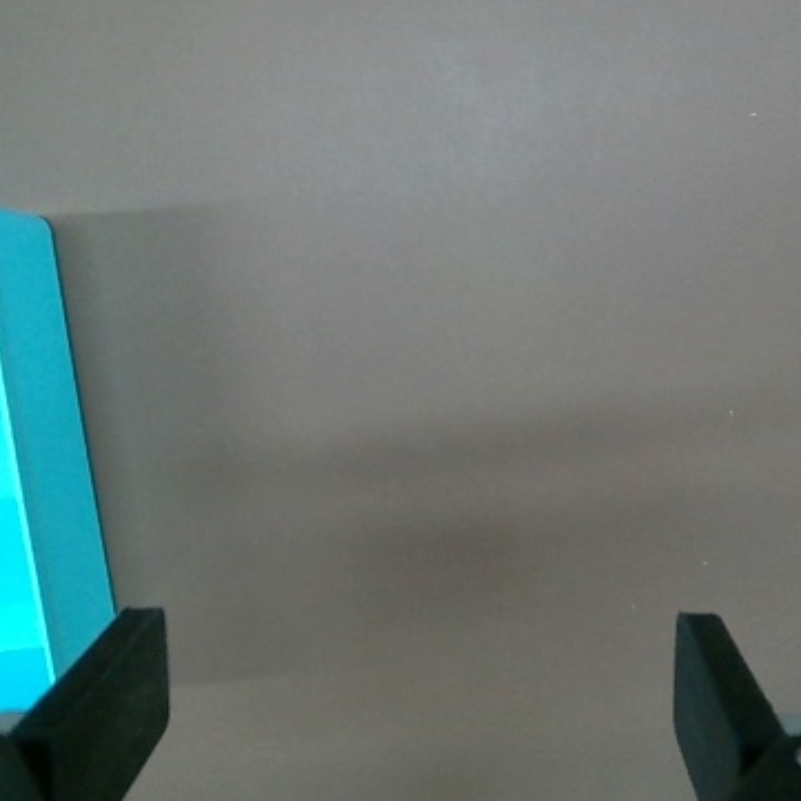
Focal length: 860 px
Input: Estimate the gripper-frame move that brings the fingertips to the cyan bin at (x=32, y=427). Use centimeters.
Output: Left 25.8 centimetres / down 4.3 centimetres / forward 34.4 centimetres
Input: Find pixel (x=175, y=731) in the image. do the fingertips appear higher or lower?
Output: Higher
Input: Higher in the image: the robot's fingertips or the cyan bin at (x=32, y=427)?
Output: The cyan bin at (x=32, y=427)
